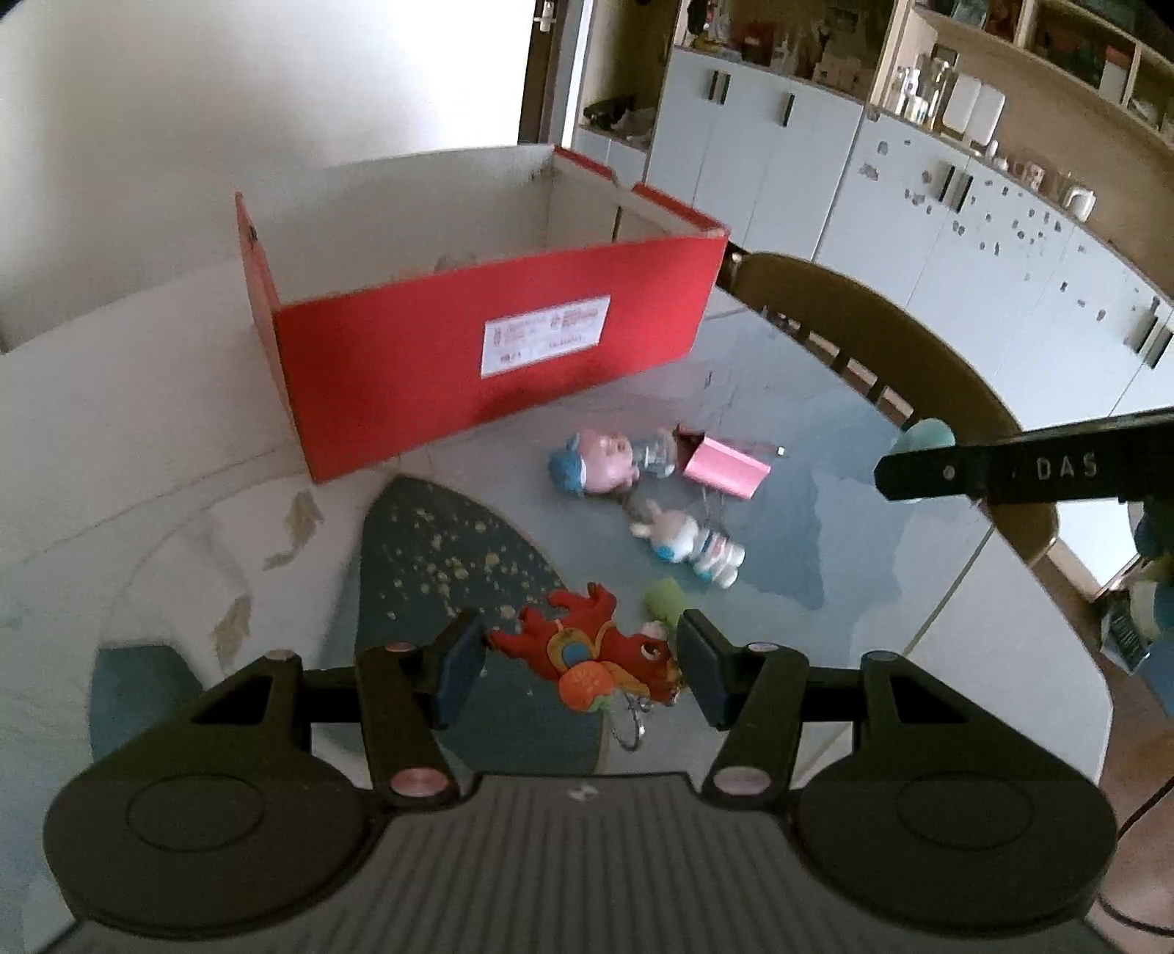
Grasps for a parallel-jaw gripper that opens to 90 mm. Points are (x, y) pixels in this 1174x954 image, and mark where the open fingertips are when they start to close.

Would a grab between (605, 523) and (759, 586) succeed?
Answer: Yes

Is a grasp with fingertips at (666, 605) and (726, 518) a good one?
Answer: Yes

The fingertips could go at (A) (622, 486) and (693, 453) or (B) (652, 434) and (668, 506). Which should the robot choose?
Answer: B

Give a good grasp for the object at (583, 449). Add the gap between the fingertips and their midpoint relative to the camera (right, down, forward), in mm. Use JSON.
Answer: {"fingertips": [[626, 430], [663, 515]], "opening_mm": 65, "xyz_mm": [35, -10, 305]}

